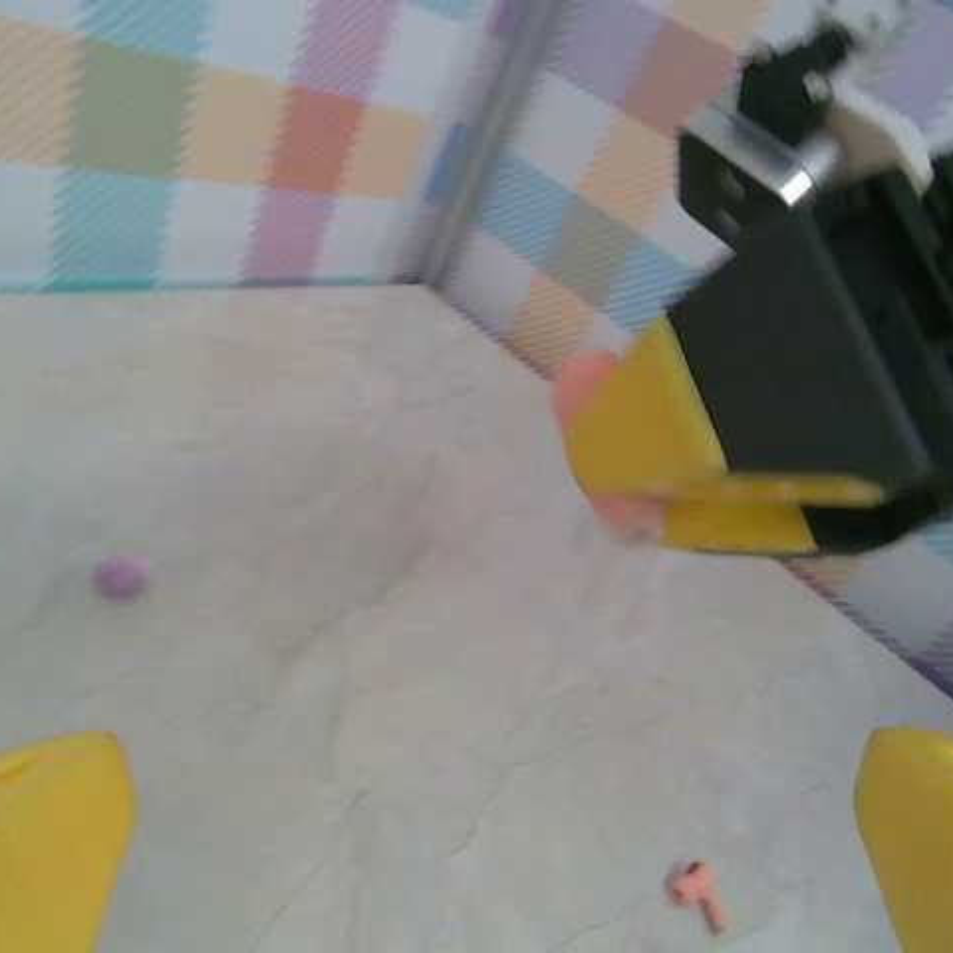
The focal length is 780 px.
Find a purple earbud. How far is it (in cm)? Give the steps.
Position in the image: (118, 578)
Opposite edges: (94, 578), (147, 578)
Size in the image = 147 - 94 = 53 px
Real size ≈ 2.4 cm
Depth = focal length × real size / size in the image = 780 × 2.4 / 53 = 35.3 cm
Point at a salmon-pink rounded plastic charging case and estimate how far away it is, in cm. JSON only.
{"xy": [576, 378], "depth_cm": 19.0}
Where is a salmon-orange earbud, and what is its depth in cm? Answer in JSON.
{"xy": [697, 890], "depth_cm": 37.3}
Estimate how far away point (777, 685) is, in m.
0.55
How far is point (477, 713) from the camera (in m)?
0.41
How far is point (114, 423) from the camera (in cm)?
47.1
